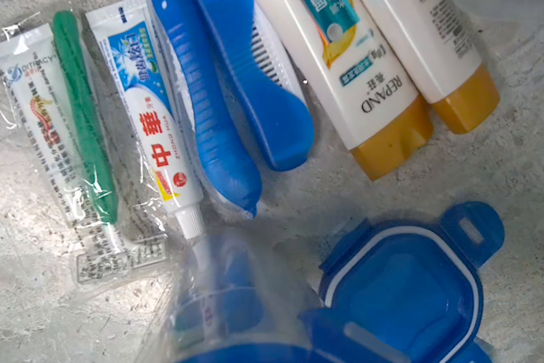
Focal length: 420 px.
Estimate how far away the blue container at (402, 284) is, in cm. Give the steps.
Physical size ~ 8.9 cm
Edges: (323, 300), (482, 307)
Size in the image = sqrt((482 - 323)**2 + (307 - 300)**2) = 159 px
Depth = focal length * physical size / size in the image = 420 * 8.9 / 159 = 23.5 cm
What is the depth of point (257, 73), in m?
0.20
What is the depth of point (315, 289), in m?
0.22
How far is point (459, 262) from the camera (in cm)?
22.3
